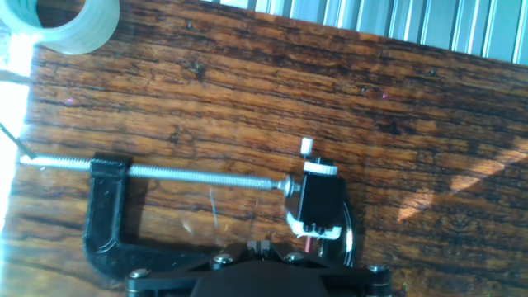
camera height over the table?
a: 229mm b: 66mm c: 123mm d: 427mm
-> d: 427mm
